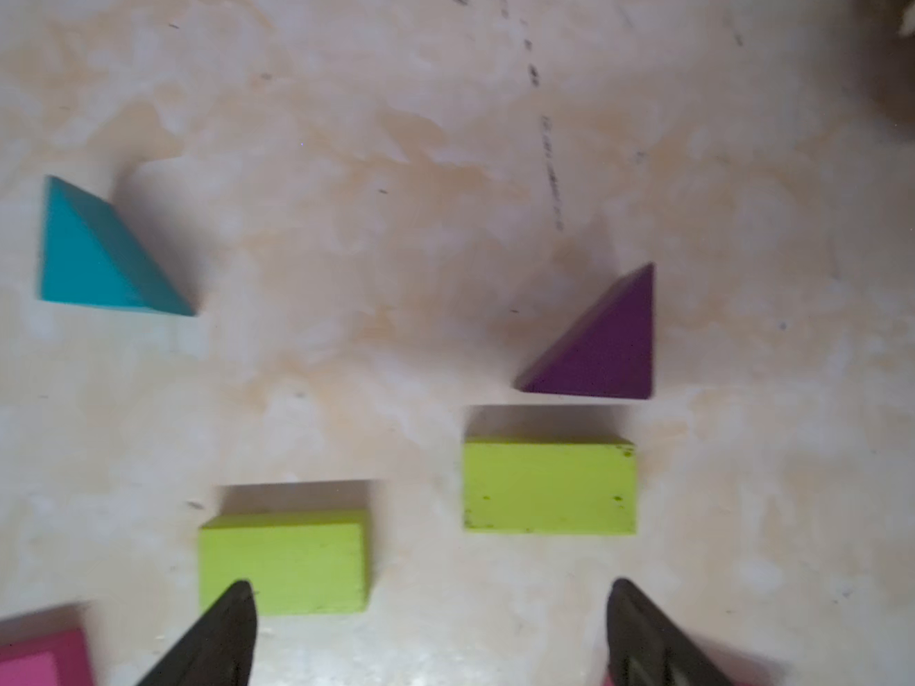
Question: find the forward offset of the purple wedge near (605, 349) from the fingertips along the gripper's axis
(in cm)
Answer: 7.2

Question: Which way must you shift to be aligned with the lime brick near (549, 486): left or right?
Answer: right

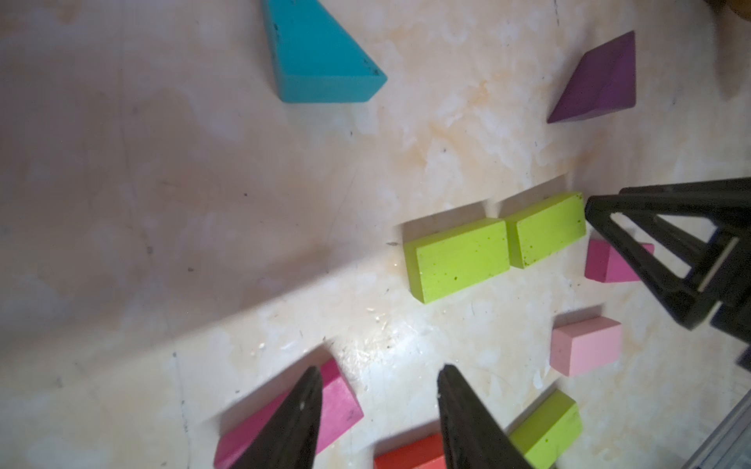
Question: find the forward offset of the magenta brick near (336, 402) from the fingertips along the gripper's axis
(in cm)
Answer: 1.5

Question: Which way must you shift to be aligned with the magenta brick near (336, 402): left or right?
Answer: left

